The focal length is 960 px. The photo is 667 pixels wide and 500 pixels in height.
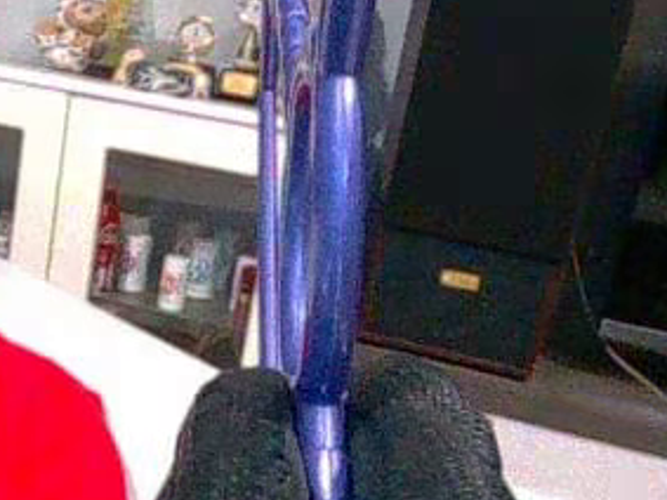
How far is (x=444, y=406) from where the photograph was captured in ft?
0.281

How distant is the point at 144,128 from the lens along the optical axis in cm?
130.3

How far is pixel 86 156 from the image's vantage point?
52.30 inches

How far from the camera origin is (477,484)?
0.235 ft

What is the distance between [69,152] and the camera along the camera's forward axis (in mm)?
1332

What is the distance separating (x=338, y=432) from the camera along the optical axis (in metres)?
0.088

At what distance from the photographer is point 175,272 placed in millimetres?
1385

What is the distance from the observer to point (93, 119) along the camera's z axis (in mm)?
1317

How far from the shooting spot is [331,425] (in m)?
0.088
